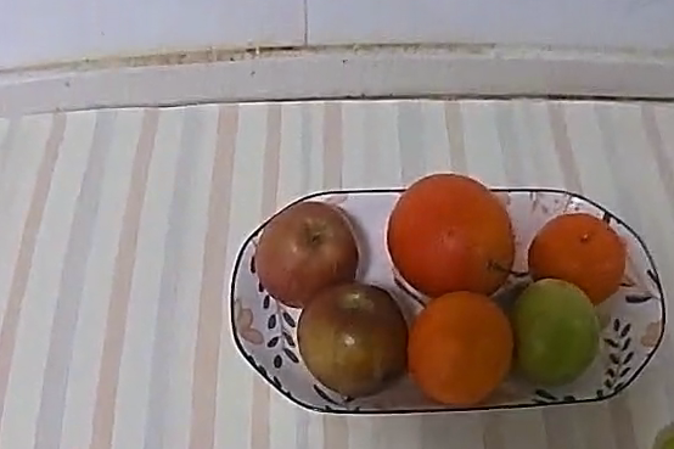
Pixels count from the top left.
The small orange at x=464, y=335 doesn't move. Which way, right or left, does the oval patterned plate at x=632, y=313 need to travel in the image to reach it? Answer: Left.
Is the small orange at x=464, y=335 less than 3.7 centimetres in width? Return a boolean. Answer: False
